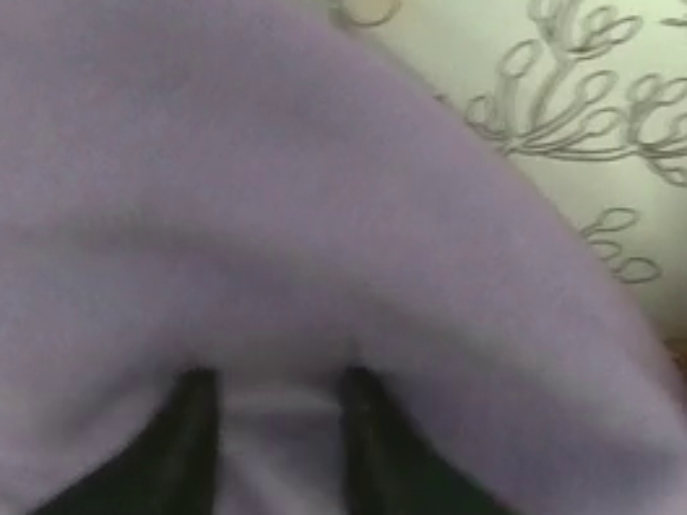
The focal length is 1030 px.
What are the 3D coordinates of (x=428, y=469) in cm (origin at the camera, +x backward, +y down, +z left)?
(-10.4, 2.1, -0.8)

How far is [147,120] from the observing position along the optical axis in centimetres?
12.4

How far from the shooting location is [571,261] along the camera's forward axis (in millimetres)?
136

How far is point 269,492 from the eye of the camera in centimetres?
15.0

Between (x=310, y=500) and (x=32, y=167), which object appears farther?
(x=310, y=500)

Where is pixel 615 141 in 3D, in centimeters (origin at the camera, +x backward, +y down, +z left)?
(-14.3, -1.6, -3.7)

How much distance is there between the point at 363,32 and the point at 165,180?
0.103ft

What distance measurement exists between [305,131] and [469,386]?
0.137 ft

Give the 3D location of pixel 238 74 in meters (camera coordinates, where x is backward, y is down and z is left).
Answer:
(-0.123, -0.022, 0.013)

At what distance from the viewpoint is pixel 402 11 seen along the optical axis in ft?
0.425

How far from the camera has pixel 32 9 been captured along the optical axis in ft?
0.384

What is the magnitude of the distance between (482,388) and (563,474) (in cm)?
1.7

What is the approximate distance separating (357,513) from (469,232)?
38 mm

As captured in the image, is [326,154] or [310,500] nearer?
[326,154]

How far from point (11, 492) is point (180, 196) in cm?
5.4

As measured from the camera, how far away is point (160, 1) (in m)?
0.118

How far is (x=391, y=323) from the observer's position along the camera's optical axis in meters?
0.136

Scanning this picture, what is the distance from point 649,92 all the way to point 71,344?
0.279 feet

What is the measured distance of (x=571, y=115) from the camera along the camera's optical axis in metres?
0.140

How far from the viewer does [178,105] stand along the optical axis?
124 mm
